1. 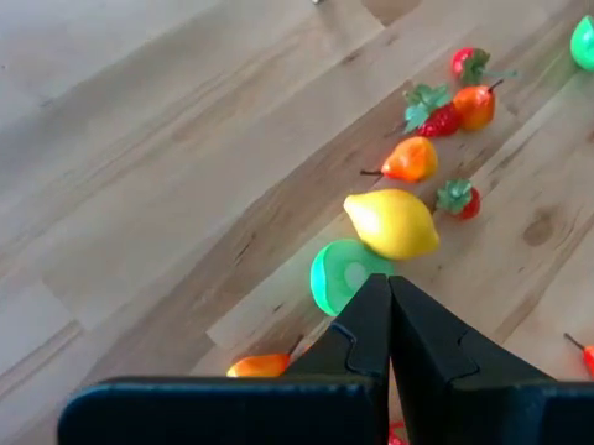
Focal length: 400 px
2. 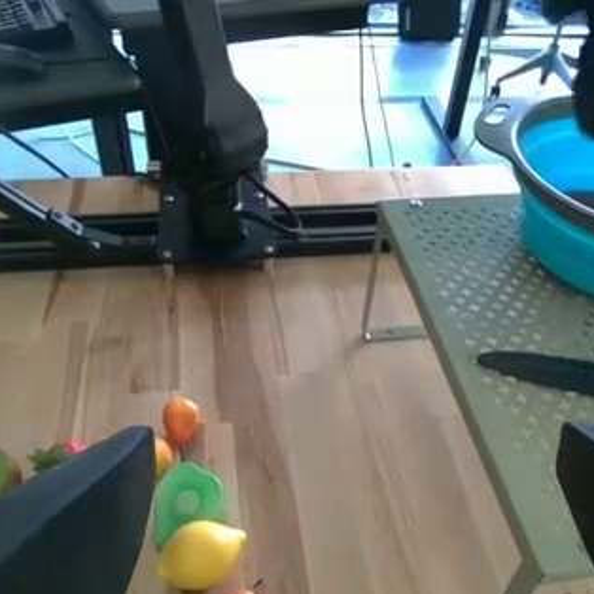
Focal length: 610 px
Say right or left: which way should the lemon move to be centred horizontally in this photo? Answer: Right
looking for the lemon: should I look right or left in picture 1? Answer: Right
